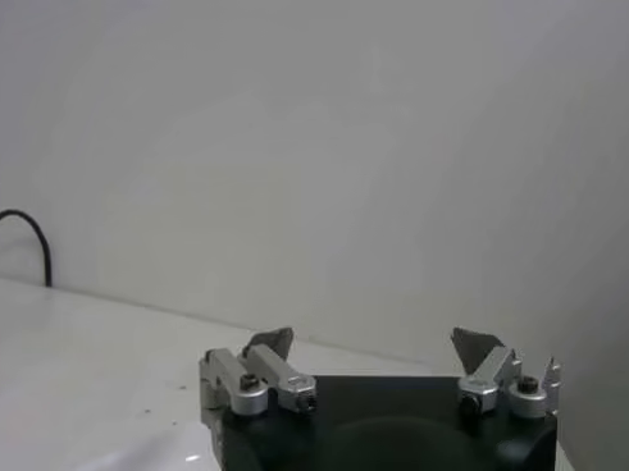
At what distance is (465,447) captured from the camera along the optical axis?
0.12 meters

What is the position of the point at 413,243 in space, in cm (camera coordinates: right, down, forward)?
(11.7, 1.0, 48.7)

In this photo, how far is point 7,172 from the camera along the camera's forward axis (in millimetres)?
583

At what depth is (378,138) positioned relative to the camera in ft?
1.56

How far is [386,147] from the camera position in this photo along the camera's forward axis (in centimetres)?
47.5

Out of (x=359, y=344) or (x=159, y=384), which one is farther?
(x=359, y=344)

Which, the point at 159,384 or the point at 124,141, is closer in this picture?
the point at 159,384

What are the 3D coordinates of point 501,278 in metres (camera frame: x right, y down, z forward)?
(0.219, 0.050, 0.471)

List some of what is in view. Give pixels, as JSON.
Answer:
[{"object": "black cable", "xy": [12, 213]}]

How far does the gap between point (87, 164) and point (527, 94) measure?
535mm

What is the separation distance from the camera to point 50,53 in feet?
1.80

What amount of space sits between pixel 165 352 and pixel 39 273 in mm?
259

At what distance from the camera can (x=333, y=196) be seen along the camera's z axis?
0.50 m

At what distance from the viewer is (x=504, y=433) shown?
0.13 meters

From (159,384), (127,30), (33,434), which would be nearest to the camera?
(33,434)

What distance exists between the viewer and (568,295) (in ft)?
1.50

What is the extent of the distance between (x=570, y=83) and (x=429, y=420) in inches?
16.95

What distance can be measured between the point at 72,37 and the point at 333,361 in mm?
506
